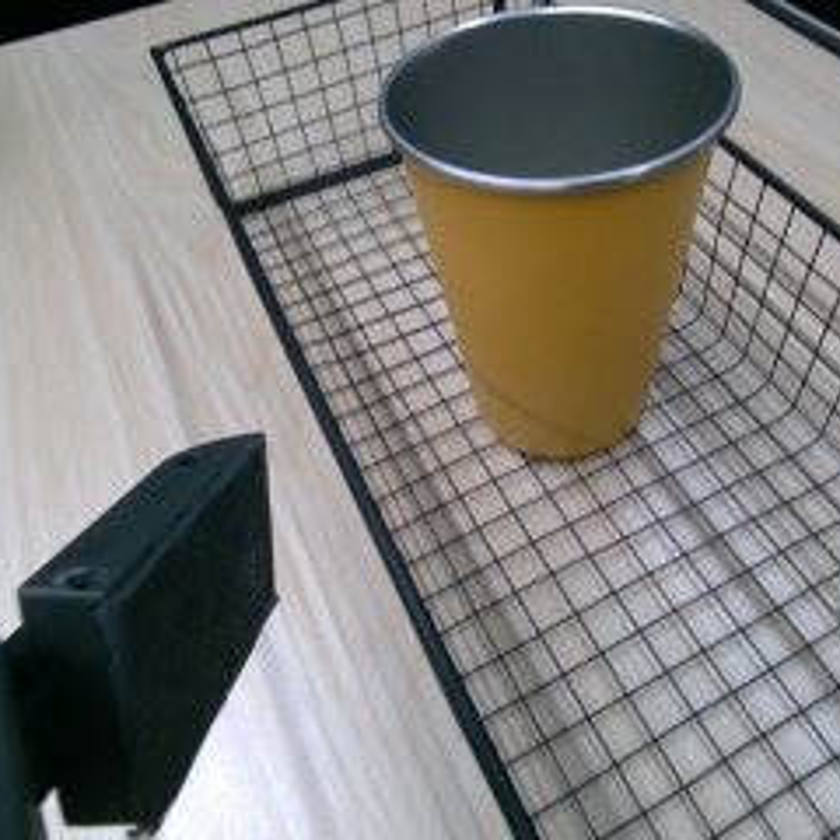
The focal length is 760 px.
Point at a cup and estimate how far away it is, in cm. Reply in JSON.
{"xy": [561, 110], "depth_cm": 22.4}
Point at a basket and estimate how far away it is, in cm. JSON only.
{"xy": [684, 708], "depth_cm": 20.3}
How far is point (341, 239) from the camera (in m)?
0.326
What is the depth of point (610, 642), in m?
0.215
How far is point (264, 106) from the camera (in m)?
0.393
